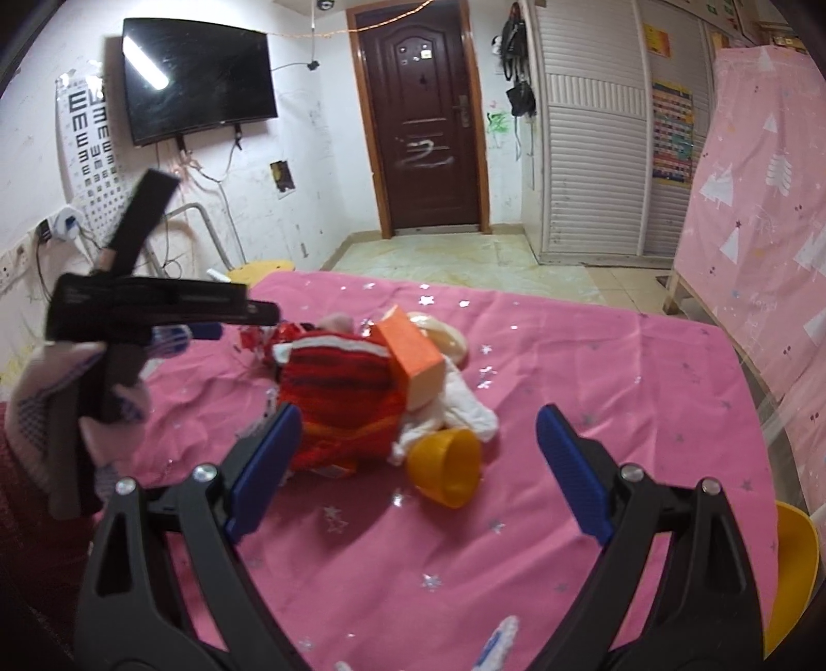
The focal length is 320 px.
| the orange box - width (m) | 0.029 |
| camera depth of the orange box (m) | 0.181 |
